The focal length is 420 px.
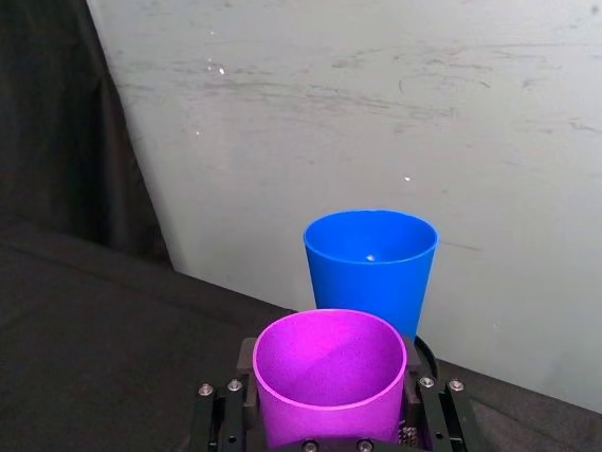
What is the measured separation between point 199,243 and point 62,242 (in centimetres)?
36.1

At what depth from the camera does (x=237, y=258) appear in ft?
2.861

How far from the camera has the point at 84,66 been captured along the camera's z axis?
0.747m

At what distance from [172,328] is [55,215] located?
0.477 m

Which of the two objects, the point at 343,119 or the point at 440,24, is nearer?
the point at 440,24

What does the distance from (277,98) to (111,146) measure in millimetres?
390

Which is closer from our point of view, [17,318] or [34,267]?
[17,318]

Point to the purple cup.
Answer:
(329, 378)

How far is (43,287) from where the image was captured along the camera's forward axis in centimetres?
49.1

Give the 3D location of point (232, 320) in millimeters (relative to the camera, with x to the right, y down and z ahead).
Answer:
(-69, 94, 419)

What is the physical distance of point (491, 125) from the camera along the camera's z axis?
48.9 centimetres

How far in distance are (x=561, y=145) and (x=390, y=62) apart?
21.8 centimetres

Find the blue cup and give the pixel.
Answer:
(370, 264)

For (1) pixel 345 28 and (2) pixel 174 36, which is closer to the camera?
(1) pixel 345 28

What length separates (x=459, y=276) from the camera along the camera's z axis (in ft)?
1.995

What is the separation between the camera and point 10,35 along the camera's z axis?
634mm

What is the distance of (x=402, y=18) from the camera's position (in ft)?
1.595

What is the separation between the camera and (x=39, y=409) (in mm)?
341

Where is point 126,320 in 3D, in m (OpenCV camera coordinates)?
(-0.181, 0.098, 0.431)
